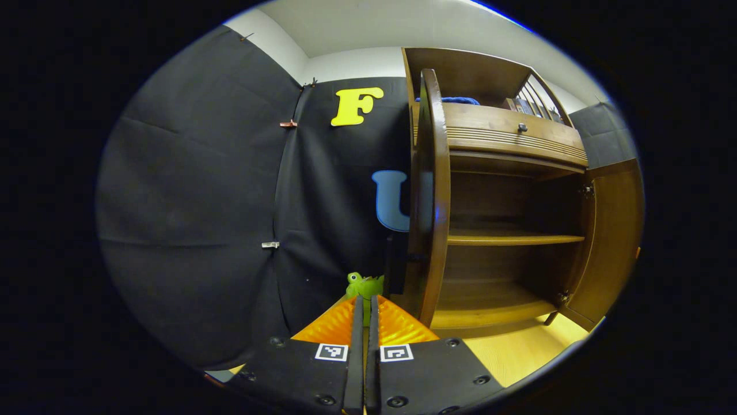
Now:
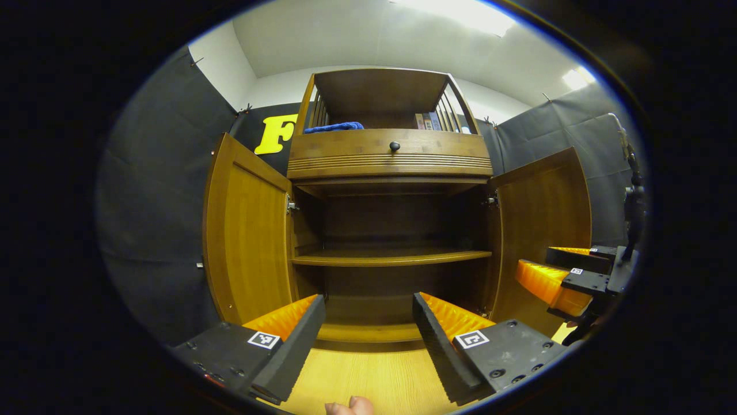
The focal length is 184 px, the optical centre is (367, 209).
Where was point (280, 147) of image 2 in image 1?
[361, 119]
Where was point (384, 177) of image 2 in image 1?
[513, 156]
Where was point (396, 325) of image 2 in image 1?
[491, 309]
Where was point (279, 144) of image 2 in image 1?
[360, 116]
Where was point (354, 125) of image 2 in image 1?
[471, 101]
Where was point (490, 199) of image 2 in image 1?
[587, 188]
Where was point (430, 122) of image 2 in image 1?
[521, 108]
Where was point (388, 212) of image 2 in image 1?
[485, 192]
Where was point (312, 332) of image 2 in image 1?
on the gripper
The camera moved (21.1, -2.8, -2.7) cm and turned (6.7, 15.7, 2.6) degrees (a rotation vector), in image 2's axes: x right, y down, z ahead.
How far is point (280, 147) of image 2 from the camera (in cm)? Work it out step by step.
Match in image 1: (361, 119)
Lens distortion: too large to triangulate
Depth by eye ~ 95.0 cm
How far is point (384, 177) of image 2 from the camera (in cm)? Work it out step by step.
Match in image 1: (513, 156)
Lens distortion: too large to triangulate
Depth by eye ~ 45.7 cm
